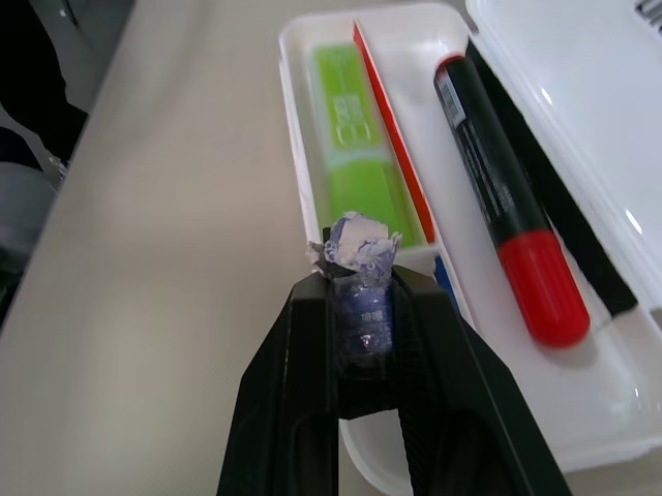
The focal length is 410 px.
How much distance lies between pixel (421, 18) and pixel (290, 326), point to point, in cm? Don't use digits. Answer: nineteen centimetres
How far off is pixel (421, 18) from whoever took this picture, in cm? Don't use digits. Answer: twenty centimetres
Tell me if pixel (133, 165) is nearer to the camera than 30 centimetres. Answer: yep
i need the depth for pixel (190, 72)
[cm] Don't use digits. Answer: twenty-one centimetres
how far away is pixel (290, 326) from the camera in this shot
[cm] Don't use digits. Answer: seven centimetres
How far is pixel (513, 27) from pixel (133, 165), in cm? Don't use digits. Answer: seventeen centimetres
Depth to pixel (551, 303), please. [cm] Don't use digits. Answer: twelve centimetres
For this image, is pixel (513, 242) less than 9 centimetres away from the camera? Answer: nope
